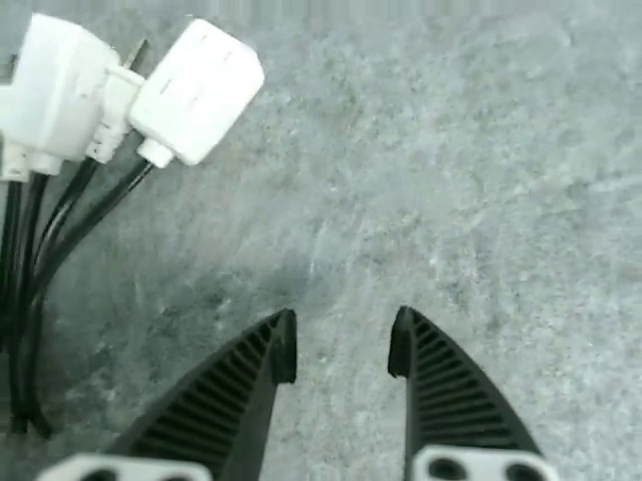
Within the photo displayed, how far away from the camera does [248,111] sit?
0.608 feet

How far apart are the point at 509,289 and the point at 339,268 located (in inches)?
2.50

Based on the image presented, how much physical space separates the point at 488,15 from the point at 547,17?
0.023 m

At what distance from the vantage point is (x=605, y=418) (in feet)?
0.527

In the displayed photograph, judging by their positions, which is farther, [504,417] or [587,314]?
[587,314]

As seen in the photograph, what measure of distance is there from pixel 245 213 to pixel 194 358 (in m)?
0.060

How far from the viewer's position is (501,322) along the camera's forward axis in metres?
0.167

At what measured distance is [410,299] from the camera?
0.171 m

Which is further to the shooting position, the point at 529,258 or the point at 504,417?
the point at 529,258

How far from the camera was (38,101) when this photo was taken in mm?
159

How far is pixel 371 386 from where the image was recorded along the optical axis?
16.9 centimetres

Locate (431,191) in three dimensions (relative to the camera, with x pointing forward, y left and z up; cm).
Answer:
(17.5, -3.8, 1.9)

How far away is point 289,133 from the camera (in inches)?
7.20

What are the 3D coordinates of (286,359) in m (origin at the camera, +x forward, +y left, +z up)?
(0.118, 0.012, -0.031)

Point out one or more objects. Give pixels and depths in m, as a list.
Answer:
- white socket block (197, 90): 0.165 m

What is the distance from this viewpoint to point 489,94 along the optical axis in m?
0.178

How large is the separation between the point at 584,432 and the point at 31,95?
228 mm
